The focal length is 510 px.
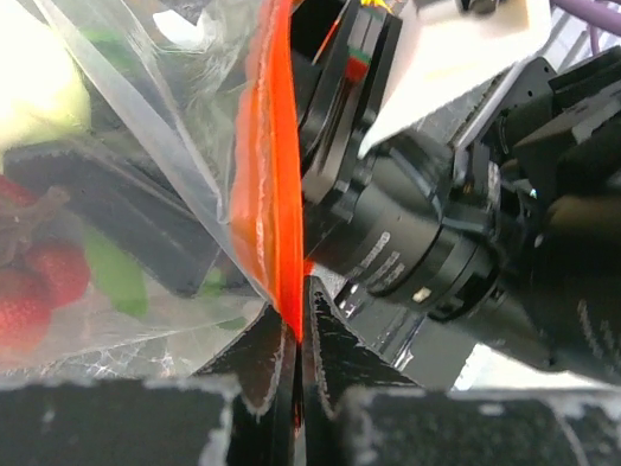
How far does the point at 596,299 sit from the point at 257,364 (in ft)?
0.291

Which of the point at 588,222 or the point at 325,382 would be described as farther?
the point at 588,222

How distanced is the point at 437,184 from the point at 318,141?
4.8 centimetres

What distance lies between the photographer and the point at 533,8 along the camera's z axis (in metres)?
0.099

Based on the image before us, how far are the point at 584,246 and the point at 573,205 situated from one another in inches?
0.69

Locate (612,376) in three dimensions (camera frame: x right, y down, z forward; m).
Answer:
(0.076, 0.036, 0.130)

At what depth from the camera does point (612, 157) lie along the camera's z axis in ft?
0.498

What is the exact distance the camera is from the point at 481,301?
0.537 feet

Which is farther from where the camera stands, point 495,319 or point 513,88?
point 513,88

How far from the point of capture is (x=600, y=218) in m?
0.130

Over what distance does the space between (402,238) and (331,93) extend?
0.172 feet

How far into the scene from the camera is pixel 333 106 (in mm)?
127

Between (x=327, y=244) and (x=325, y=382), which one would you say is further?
(x=327, y=244)

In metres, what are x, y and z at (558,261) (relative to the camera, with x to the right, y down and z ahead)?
(0.068, 0.008, 0.140)

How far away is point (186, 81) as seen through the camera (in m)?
0.164

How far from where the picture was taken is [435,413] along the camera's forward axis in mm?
33

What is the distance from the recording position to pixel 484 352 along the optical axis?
0.418 meters
